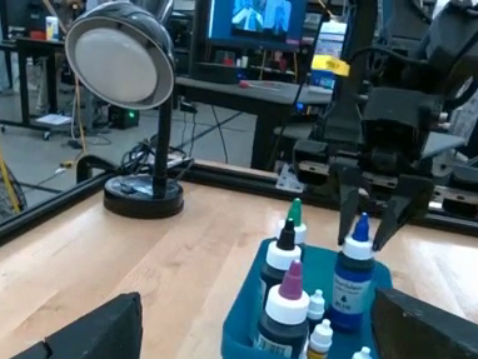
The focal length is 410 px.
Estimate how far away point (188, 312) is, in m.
0.418
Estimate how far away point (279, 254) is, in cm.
33.0
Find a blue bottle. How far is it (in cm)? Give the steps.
Position in the image: (353, 293)
Edges: (334, 270), (371, 274)
Apparent span = √((371 - 334)² + (274 - 270)²) = 37 px
Real span ≈ 3.4 cm
Depth = focal length · real span / apparent span = 410 · 3.4 / 37 = 37.7 cm
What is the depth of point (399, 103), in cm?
34.9
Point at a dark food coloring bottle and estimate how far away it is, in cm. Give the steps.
Position in the image: (283, 320)
Edges: (267, 301), (305, 312)
Apparent span = √((305 - 267)² + (312 - 301)²) = 40 px
Real span ≈ 2.8 cm
Depth = focal length · real span / apparent span = 410 · 2.8 / 40 = 28.7 cm
